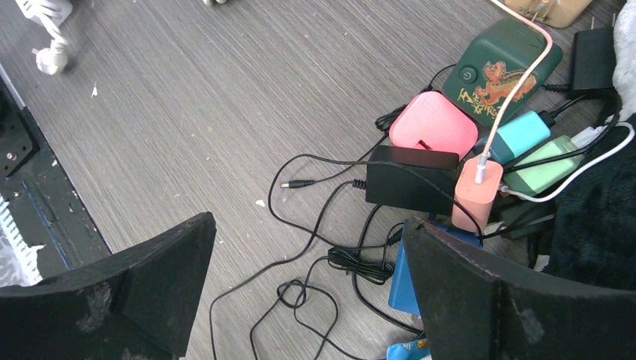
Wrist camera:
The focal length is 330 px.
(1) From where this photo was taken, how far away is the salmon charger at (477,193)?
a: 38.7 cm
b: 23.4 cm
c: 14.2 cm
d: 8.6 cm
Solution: b
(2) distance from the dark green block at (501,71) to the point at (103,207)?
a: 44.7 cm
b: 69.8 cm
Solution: a
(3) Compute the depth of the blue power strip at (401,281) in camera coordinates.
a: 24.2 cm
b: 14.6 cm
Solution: a
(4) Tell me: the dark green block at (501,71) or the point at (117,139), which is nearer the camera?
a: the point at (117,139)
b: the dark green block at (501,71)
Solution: b
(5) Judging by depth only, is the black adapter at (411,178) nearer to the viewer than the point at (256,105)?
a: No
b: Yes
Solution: b
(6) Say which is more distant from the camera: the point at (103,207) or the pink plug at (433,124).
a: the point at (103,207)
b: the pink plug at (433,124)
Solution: a
